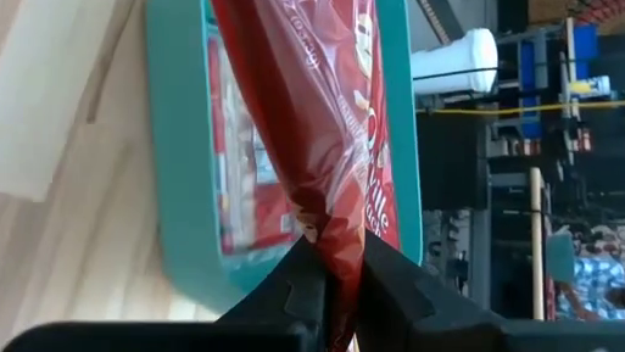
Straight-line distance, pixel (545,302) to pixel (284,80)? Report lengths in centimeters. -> 252.6 centimeters.
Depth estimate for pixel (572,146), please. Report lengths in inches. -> 94.3 inches.
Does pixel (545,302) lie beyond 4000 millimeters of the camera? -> Nope.
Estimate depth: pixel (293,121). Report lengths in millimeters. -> 71 millimeters.
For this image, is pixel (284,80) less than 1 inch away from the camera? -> Nope.
